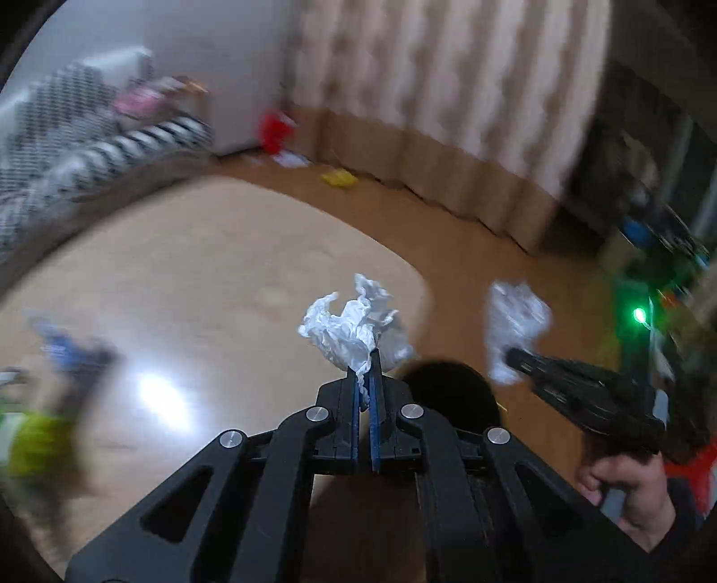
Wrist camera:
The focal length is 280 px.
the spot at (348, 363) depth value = 11.7 centimeters
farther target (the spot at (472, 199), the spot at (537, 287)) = the spot at (472, 199)
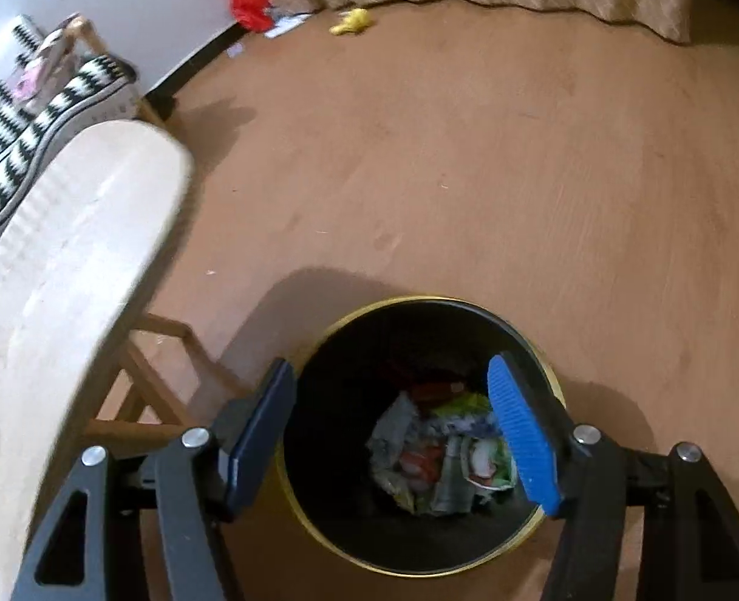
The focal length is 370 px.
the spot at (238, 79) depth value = 130.1 centimeters
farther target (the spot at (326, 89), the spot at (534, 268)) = the spot at (326, 89)
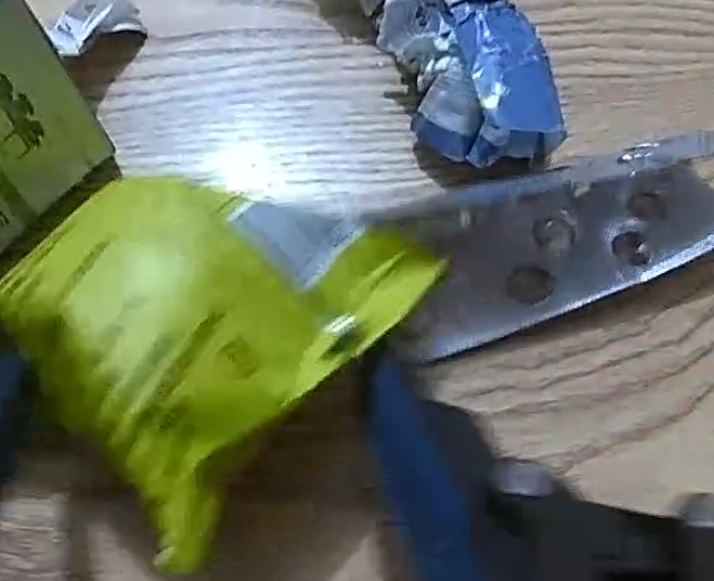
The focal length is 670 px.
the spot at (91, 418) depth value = 11.0 centimeters
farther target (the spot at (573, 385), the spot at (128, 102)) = the spot at (128, 102)
